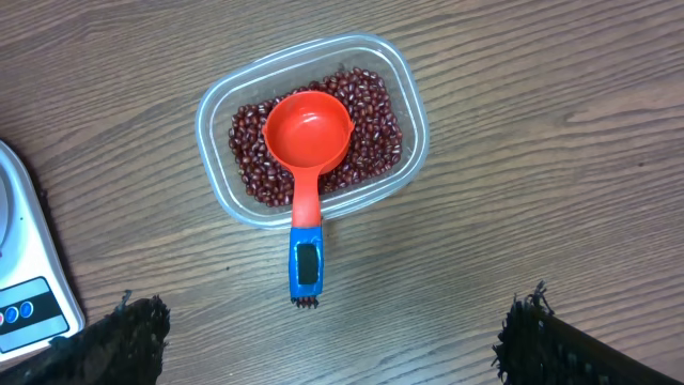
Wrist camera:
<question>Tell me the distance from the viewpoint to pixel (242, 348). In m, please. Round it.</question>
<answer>0.32 m</answer>
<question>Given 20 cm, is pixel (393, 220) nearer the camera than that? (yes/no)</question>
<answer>no</answer>
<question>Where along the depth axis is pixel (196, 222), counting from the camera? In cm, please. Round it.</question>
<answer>32 cm</answer>
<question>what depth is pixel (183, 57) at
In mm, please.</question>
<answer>319 mm</answer>
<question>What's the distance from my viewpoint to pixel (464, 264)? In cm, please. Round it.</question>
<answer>32 cm</answer>
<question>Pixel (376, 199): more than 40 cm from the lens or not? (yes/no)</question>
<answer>no</answer>
